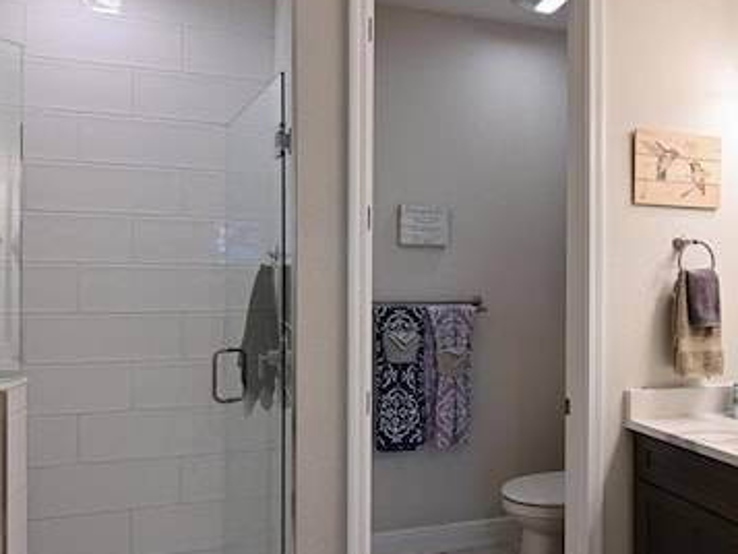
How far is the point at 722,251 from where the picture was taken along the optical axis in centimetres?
205

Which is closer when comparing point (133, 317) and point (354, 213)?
point (354, 213)

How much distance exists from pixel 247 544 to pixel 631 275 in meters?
1.68

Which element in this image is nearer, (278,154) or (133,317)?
(278,154)

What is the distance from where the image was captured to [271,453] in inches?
72.1

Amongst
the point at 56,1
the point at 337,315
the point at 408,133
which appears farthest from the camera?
the point at 408,133

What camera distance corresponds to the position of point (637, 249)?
77.6 inches

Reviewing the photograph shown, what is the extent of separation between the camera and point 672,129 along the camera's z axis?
2018 mm

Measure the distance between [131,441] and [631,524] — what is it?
1981 millimetres

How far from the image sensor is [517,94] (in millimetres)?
3097

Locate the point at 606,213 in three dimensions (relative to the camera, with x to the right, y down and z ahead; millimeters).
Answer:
(803, -207, 1938)

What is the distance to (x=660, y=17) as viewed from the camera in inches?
79.8

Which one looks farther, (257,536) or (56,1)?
(56,1)

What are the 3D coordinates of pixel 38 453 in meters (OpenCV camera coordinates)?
(-1.32, 0.72, 2.33)

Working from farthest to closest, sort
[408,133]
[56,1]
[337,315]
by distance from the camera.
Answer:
[408,133] > [56,1] > [337,315]

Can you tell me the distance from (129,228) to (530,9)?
7.09 feet

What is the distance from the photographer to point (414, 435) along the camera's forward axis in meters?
2.76

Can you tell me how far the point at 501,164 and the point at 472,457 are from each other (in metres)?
1.54

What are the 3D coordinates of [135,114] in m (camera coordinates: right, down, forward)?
(-0.97, -0.67, 2.51)

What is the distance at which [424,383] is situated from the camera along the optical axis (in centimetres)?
280

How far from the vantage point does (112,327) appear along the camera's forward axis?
2.44 meters

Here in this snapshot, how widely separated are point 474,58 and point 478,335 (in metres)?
1.42

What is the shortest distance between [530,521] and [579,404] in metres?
0.74
